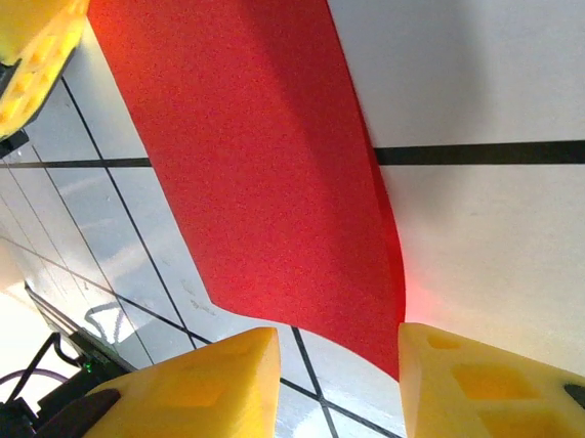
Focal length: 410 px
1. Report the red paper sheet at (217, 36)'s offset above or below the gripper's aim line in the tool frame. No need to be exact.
up by 0.06 m
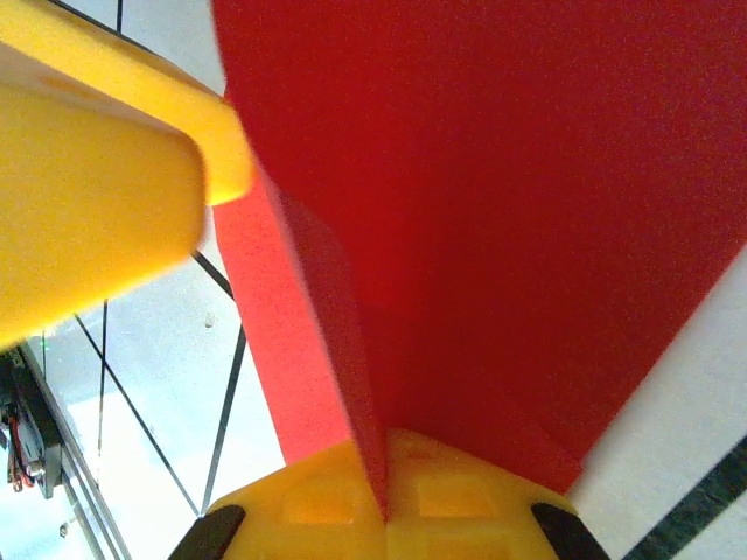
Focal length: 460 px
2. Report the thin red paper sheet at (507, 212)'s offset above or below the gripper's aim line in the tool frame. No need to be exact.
up by 0.05 m
